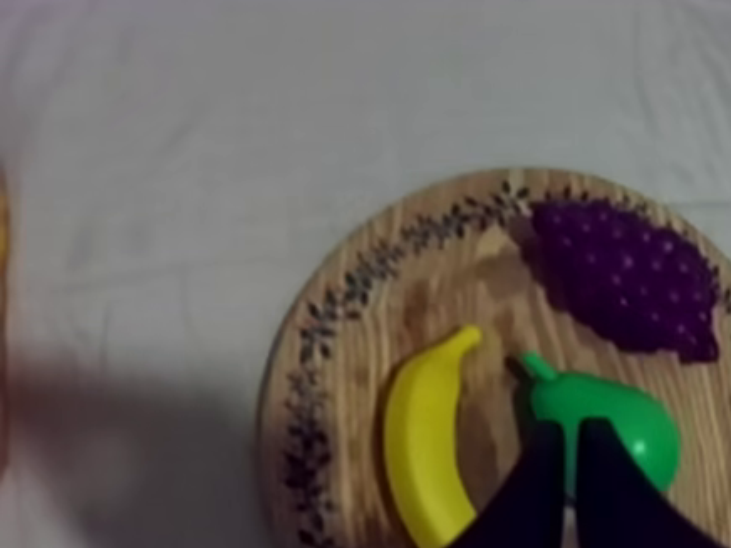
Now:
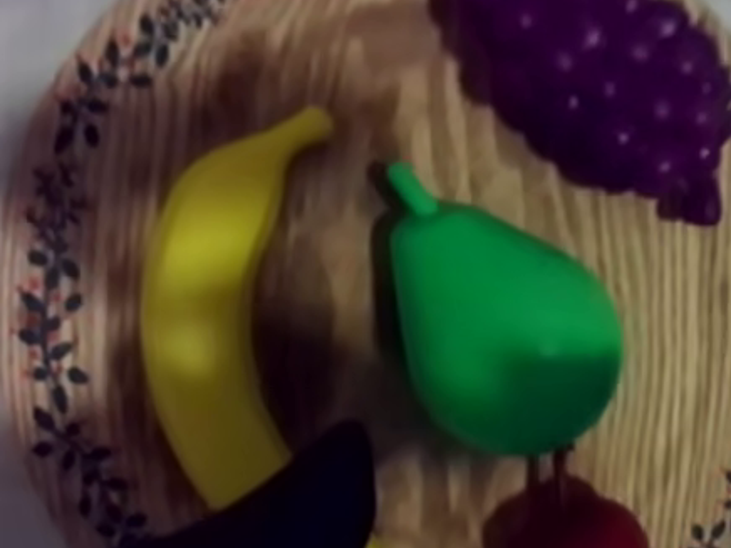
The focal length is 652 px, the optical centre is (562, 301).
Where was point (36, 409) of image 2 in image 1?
[300, 531]
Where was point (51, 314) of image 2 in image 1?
[308, 466]
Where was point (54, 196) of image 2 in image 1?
[304, 391]
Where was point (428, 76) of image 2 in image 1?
[528, 298]
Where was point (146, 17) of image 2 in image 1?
[349, 274]
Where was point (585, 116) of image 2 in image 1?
[631, 307]
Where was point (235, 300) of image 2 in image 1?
[452, 441]
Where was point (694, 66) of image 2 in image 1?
[688, 266]
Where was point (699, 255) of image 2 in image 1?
[711, 383]
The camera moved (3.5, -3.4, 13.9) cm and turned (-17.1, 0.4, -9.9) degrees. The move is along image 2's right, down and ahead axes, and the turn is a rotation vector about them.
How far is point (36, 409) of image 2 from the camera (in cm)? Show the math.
Match in image 1: (300, 531)
Lens distortion: too large to triangulate
Depth ≈ 15.9 cm
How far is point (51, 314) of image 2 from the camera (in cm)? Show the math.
Match in image 1: (308, 466)
Lens distortion: too large to triangulate
Depth ≈ 16.1 cm
